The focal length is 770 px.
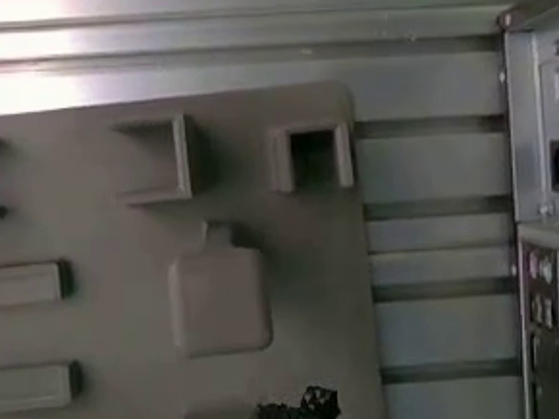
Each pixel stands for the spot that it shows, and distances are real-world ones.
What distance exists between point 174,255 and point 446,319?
0.14 metres

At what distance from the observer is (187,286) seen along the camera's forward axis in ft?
0.74

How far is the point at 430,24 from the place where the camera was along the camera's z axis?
1.222 feet

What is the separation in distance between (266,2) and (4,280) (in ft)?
0.59

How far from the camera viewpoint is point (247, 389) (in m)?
0.37

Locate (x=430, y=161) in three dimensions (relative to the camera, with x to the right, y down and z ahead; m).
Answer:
(0.074, -0.024, 0.377)

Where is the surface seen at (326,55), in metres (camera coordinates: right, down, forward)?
(0.023, -0.076, 0.370)

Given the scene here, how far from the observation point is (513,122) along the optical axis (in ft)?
1.21

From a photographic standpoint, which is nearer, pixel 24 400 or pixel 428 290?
pixel 24 400

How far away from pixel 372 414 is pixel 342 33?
0.18 m

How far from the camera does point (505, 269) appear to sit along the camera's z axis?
38.2 cm

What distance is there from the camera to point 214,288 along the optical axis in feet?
0.74

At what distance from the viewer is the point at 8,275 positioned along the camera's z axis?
0.35 meters

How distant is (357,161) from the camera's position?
37.4cm

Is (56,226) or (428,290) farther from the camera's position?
(428,290)

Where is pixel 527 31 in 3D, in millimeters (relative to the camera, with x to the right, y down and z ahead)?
(118, -85, 363)

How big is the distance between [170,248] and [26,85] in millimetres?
105

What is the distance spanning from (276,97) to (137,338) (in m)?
0.13

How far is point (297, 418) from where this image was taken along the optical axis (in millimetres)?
160

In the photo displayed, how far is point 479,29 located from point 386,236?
111mm
